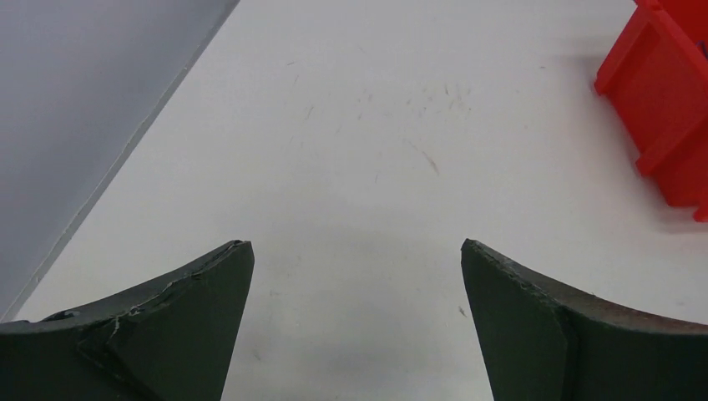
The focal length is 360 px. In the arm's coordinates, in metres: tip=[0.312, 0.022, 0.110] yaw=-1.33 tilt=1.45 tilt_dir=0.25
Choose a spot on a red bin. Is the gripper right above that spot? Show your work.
Red bin: pixel (652, 74)
Where the gripper would land: (365, 314)
Gap right in the image ≈ 0.217 m
Gap up in the image ≈ 0.163 m
Image right, in the arm's axes = (cos(yaw), sin(yaw)) = (cos(-1.33), sin(-1.33)) = (0.238, -0.971)
Image up, in the arm's axes = (-sin(yaw), cos(yaw)) = (0.971, 0.238)
Move = gap right × image right + gap up × image up = 0.217 × (0.238, -0.971) + 0.163 × (0.971, 0.238) = (0.210, -0.172) m
Goal = tip + move = (0.312, 0.022) + (0.210, -0.172) = (0.522, -0.150) m
Distance to move = √(0.210² + (-0.172)²) = 0.271 m
Lined up (within 0.02 m)? 0.271 ≥ 0.02, so no
